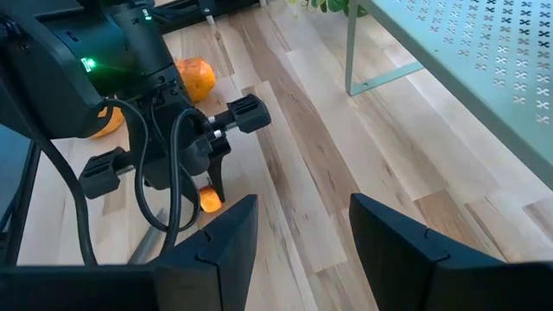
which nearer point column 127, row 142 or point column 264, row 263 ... point column 264, row 263
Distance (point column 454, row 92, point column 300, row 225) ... 19 centimetres
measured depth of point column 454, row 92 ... 18 centimetres
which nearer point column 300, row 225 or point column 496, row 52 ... point column 496, row 52
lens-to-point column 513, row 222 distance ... 27 centimetres
